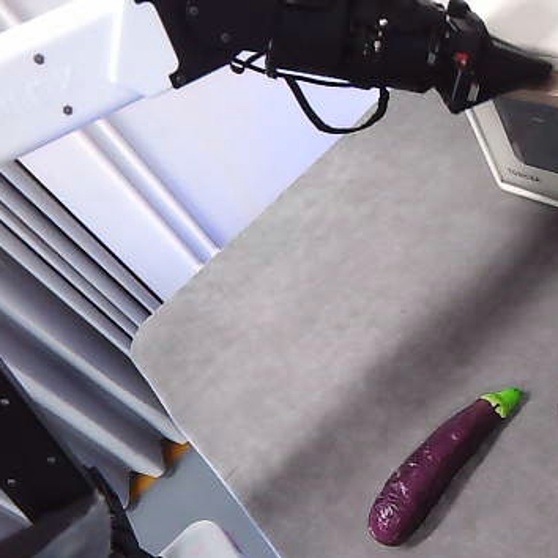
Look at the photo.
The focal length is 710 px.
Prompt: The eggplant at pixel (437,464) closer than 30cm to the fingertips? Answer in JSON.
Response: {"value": false}

